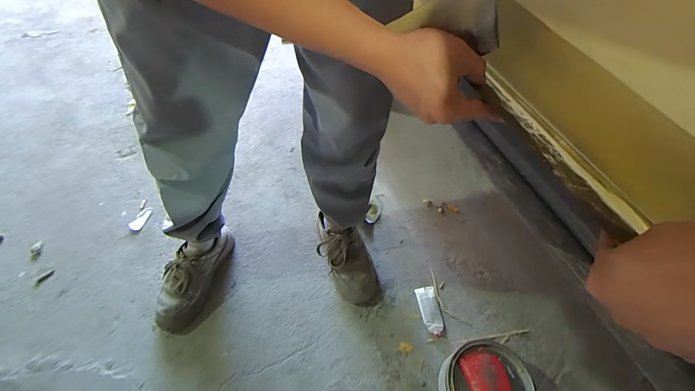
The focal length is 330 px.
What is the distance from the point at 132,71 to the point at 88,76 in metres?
1.184

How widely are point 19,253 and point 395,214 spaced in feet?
3.172

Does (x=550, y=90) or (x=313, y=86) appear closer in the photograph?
(x=550, y=90)

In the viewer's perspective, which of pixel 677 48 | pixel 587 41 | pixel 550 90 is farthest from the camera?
pixel 550 90

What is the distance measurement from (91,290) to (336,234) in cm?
59.2

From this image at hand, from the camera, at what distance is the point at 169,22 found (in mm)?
375

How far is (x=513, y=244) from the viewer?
841mm

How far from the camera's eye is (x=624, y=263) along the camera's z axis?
0.645 ft

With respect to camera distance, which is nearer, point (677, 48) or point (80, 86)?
point (677, 48)

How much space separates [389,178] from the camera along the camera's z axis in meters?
0.979

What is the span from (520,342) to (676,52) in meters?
0.656

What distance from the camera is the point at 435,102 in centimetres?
30.5

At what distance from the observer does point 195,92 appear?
1.464 feet

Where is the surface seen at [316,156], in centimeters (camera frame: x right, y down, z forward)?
(-5.9, -7.5, 63.4)

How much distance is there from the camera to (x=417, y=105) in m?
0.319

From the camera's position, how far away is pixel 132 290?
2.519 ft

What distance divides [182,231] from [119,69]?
102.0 centimetres

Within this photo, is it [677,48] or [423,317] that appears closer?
[677,48]

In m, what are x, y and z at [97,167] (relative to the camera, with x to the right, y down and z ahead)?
(-0.779, -0.086, 1.018)

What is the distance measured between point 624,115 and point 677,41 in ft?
0.189

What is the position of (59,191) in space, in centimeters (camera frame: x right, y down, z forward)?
(-84.4, -1.2, 95.9)

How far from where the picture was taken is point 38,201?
3.114 ft

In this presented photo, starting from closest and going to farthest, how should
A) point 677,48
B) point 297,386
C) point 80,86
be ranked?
1. point 677,48
2. point 297,386
3. point 80,86
